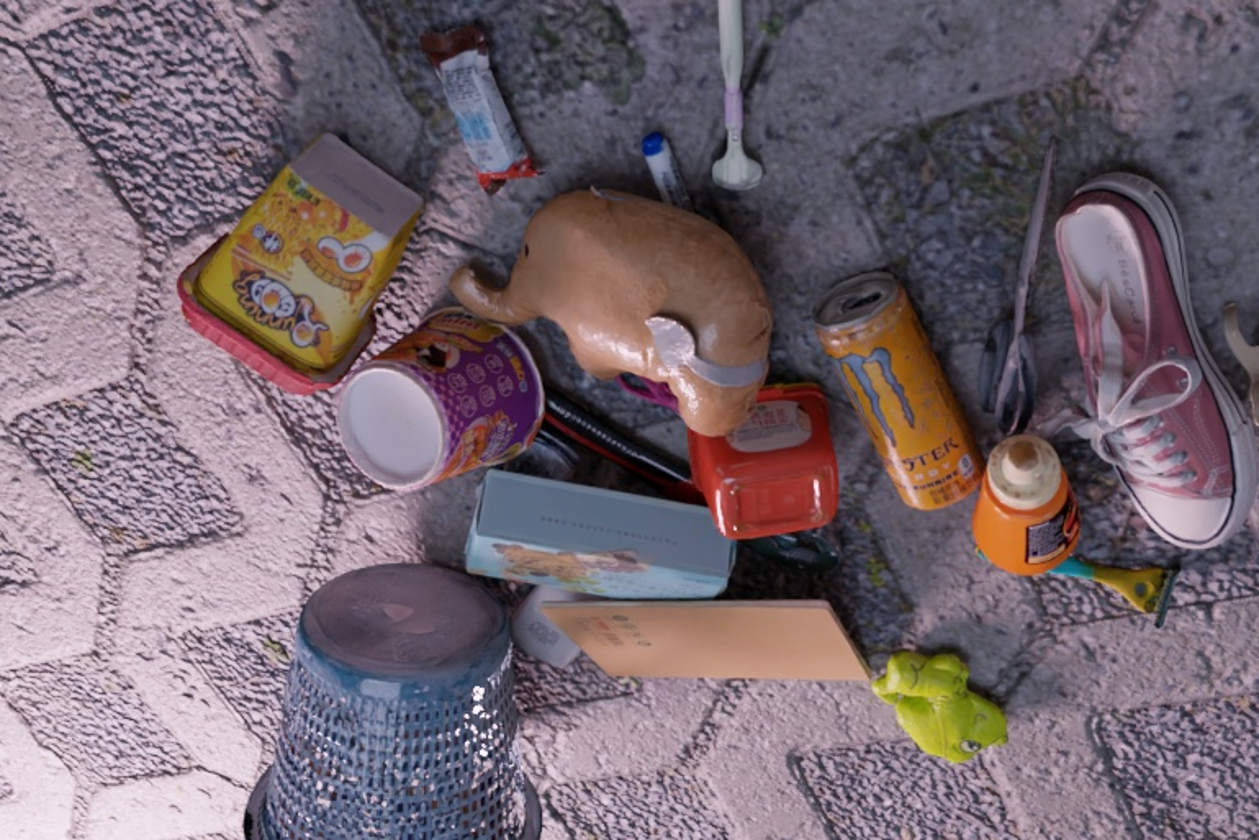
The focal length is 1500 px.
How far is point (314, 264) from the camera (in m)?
0.876
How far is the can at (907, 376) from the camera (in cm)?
91.4
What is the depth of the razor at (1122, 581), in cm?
98.3
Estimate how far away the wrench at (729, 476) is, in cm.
101.9
